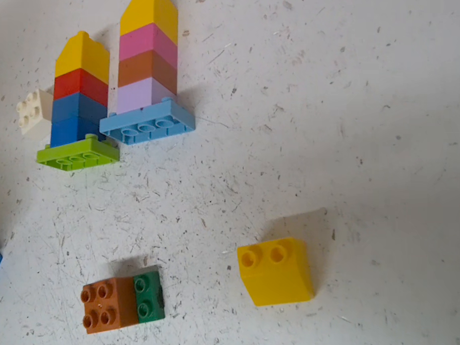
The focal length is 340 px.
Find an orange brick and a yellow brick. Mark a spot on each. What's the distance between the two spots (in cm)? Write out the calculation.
Orange brick: pixel (109, 303), depth ~ 23.2 cm
Yellow brick: pixel (274, 264), depth ~ 17.6 cm
Difference in the image plane ~ 10.4 cm
Depth difference = 23.2 - 17.6 = 5.6 cm
Total distance = sqrt(difference in the image plane**2 + depth difference**2) = sqrt(10.4**2 + 5.6**2) = 11.8 cm
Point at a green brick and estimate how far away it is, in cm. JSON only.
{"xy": [150, 297], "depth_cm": 23.8}
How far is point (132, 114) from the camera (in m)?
0.24
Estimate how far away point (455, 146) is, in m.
0.17
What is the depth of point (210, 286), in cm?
22.7
